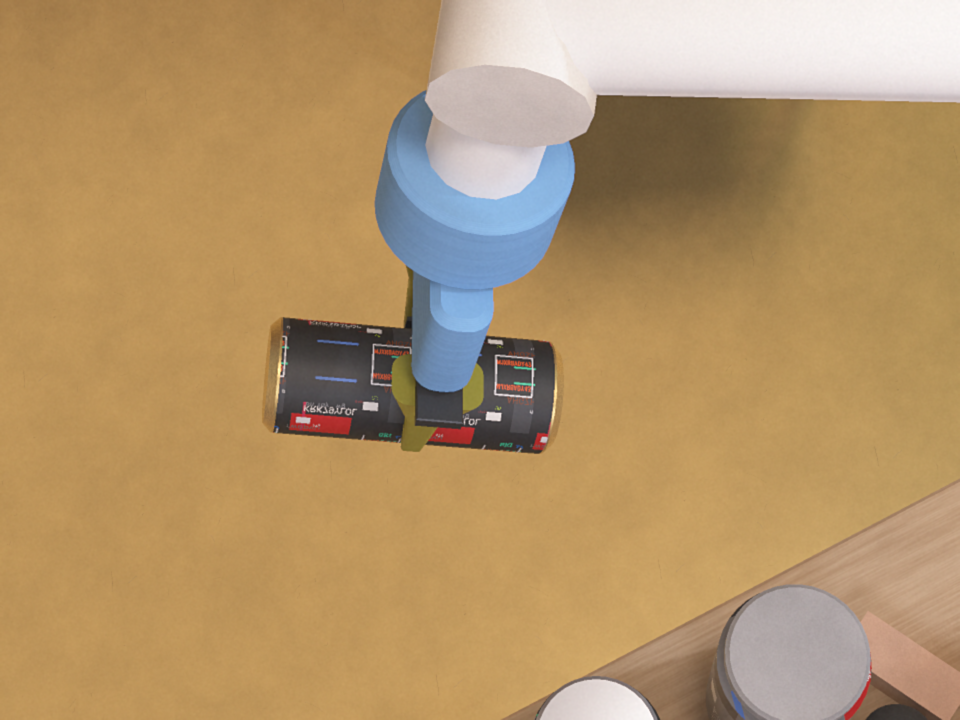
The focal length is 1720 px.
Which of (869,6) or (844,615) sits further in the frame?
(844,615)

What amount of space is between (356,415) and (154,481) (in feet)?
4.076

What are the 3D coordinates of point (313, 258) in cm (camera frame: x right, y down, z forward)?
(-19.8, -12.1, 204.8)

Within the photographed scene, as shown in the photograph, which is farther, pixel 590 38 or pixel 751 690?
pixel 751 690

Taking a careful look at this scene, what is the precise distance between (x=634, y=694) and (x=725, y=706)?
47mm

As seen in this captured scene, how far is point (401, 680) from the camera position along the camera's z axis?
73.55 inches

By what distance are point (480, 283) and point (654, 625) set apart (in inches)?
49.85

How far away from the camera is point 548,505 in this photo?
75.68 inches

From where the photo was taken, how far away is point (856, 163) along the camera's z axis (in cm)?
203.6

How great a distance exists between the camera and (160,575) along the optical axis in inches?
75.95

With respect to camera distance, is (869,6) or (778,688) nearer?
(869,6)

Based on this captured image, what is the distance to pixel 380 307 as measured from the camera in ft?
6.627

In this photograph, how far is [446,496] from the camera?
193.5 centimetres

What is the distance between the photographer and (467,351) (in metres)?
0.671

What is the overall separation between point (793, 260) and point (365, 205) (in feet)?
1.674

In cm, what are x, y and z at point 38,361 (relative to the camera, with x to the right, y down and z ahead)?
(-52.0, 0.2, 203.0)

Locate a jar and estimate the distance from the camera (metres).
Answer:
(790, 659), 0.795 metres

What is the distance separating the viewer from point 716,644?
0.940m
